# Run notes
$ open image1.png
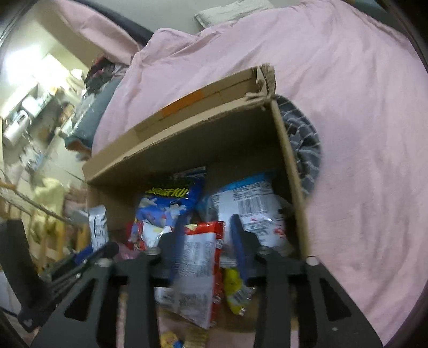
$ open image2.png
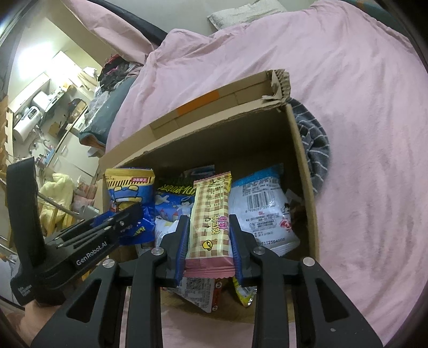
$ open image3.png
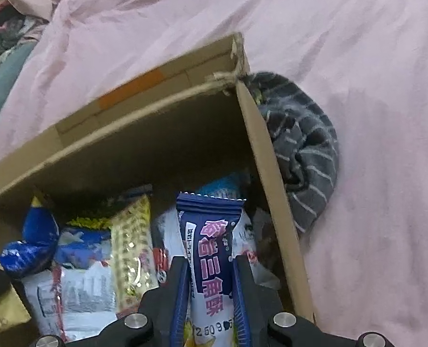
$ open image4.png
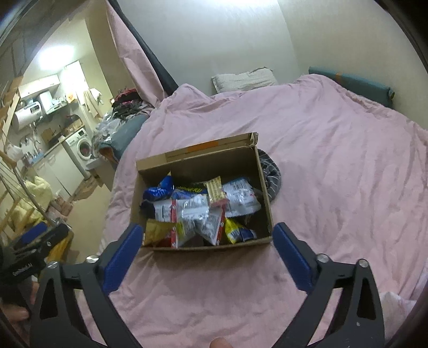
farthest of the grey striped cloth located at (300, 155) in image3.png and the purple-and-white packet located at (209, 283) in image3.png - the grey striped cloth
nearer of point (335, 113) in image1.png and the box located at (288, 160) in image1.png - the box located at (288, 160) in image1.png
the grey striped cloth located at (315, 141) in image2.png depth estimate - 18.8 cm
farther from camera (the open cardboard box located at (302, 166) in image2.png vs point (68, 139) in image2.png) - point (68, 139) in image2.png
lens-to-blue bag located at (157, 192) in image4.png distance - 33.9 cm
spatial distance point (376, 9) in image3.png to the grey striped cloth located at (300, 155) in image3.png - 32.0 cm
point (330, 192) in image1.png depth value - 17.2 cm
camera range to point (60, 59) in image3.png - 60.6 cm
